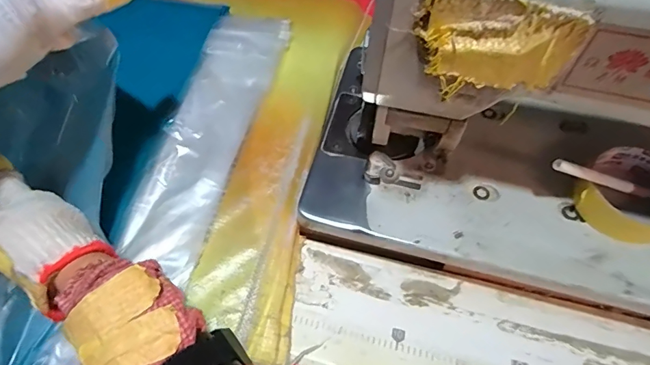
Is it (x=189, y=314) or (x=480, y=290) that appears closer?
(x=189, y=314)

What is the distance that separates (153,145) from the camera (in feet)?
1.431

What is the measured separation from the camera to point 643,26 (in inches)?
9.58

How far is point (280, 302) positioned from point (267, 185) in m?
0.116

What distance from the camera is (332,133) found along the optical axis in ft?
1.434

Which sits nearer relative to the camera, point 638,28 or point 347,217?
point 638,28

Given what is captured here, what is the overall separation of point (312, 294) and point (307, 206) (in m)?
0.082

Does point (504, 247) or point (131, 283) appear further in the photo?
point (504, 247)

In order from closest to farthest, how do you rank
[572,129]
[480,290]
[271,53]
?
[480,290] < [572,129] < [271,53]

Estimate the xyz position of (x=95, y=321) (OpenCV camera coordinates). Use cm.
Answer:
(-14.2, 8.6, 25.0)

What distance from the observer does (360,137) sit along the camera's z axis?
423 millimetres

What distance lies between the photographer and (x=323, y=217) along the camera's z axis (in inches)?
15.33

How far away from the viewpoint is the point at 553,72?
27.7cm

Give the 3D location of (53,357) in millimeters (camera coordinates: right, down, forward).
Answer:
(-220, 142, 322)

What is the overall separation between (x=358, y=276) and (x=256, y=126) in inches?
7.49

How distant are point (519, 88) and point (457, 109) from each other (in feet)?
0.153

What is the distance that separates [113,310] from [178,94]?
0.926ft

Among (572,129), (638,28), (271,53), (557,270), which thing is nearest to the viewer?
(638,28)

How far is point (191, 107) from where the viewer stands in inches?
18.23

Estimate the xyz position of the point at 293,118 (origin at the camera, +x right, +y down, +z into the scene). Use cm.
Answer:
(-3.5, -6.9, 46.5)

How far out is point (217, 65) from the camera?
49.4cm

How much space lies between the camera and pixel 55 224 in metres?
0.285

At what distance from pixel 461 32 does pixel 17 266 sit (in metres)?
0.321
